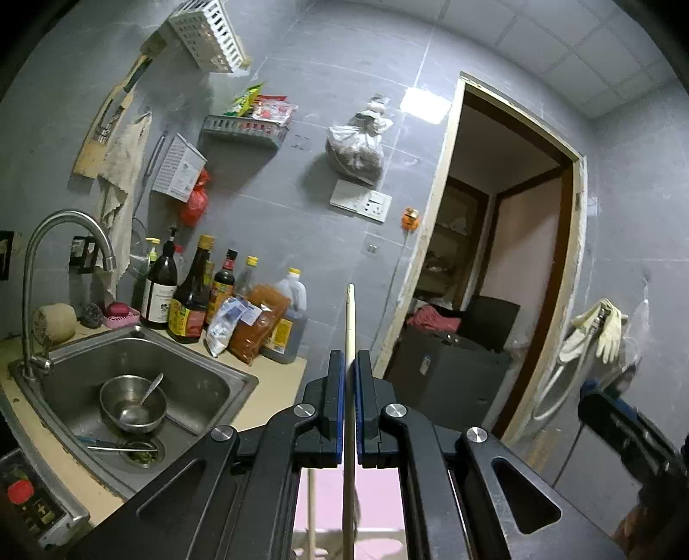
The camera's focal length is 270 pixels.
When you look at this photo, can you tell me which of the two, the spot at (512, 367) or the spot at (530, 120), is positioned farther away from the camera that took it? -> The spot at (512, 367)
When you look at this photo, can you tell me which of the two, the spot at (293, 303) or the spot at (513, 293), is positioned farther away from the camera that took it? -> The spot at (513, 293)
When you look at this photo, can you tell me which of the two, the spot at (128, 373) or the spot at (280, 70), is positioned farther away from the camera that took it? -> The spot at (280, 70)
